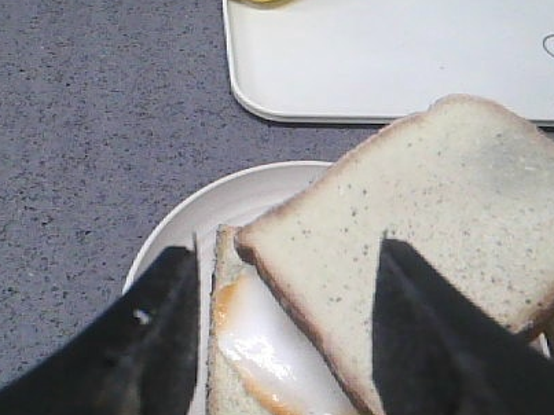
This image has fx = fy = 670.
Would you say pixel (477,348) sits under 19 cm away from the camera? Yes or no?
yes
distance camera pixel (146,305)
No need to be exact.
9 cm
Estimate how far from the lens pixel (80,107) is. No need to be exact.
41 cm
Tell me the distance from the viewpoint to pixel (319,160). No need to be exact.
41 cm
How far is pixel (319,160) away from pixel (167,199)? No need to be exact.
10 cm
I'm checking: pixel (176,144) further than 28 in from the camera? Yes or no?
no
